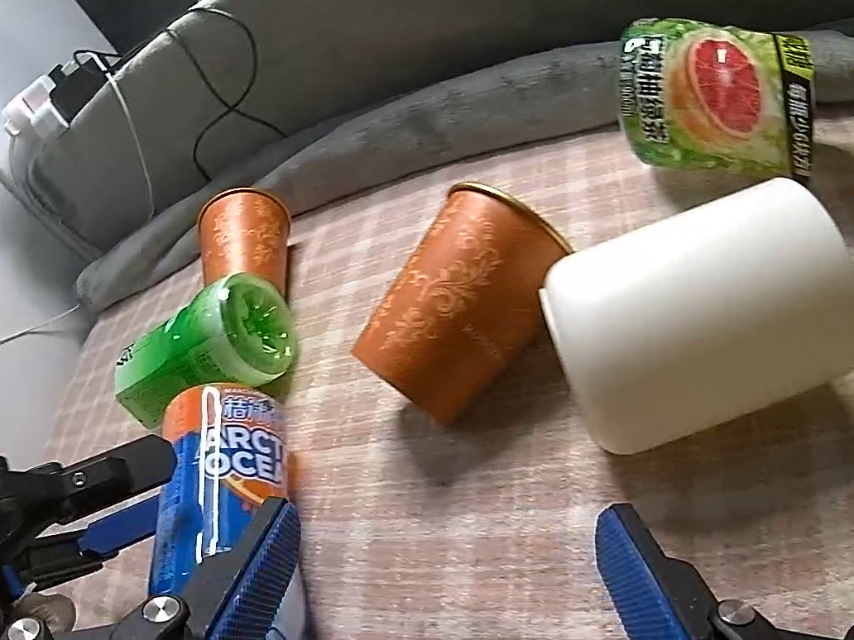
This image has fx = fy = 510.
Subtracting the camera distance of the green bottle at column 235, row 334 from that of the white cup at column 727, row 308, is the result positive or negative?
negative

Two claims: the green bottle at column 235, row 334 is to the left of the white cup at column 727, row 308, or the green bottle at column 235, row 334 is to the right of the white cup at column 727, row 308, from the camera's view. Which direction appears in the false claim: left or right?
right

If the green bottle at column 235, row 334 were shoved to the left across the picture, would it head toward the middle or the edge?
the edge

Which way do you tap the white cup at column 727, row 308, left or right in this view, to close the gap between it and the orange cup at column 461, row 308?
left

